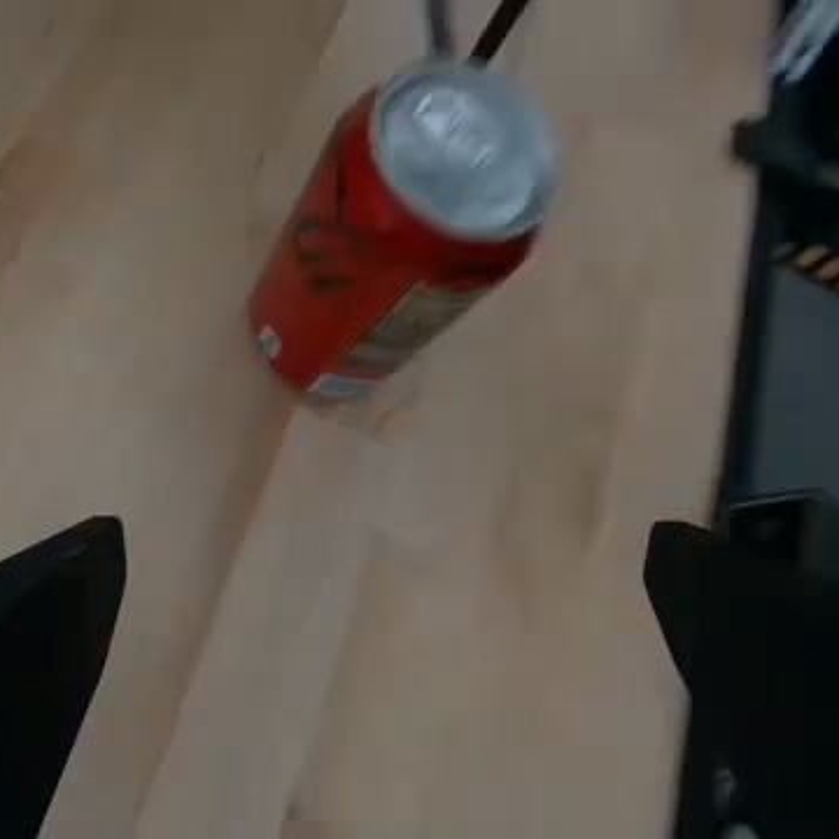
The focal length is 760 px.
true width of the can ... 62mm
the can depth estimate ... 191mm
